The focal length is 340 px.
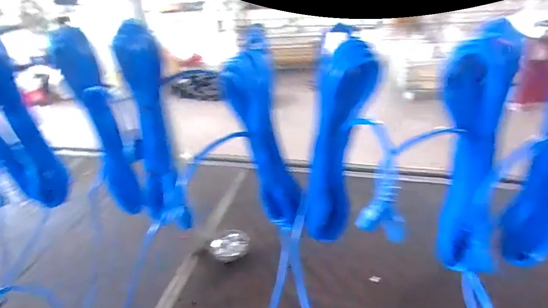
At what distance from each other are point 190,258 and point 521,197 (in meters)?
0.842

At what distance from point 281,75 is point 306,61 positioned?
0.136ft

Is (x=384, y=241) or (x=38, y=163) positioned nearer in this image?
(x=38, y=163)

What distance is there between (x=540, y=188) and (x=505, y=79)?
0.195 meters

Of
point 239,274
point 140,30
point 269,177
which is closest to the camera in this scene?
point 140,30

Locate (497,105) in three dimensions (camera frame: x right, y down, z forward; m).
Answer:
(0.267, -0.058, 0.409)

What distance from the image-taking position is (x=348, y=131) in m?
0.491

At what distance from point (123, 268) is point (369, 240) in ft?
2.209

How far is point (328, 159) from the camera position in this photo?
52.2cm

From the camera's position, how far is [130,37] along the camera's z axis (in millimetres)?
501

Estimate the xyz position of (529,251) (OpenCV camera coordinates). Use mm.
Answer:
(381, 146, 511)

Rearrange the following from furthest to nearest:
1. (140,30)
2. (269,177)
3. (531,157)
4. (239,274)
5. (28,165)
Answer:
(239,274) > (28,165) > (269,177) > (140,30) > (531,157)

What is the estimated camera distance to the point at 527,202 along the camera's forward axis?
49.7cm

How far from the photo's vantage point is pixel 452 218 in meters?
0.531

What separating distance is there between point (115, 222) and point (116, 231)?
2.3cm

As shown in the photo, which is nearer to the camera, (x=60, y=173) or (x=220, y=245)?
(x=60, y=173)

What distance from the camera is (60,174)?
75.8 cm

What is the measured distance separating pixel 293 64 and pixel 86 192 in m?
0.597

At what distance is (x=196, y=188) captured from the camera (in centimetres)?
110.3

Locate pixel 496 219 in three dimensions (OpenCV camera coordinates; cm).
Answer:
(34.3, 10.1, 52.7)

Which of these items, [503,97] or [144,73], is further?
[144,73]

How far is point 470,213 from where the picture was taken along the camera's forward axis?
0.503 meters

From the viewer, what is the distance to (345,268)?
968 mm
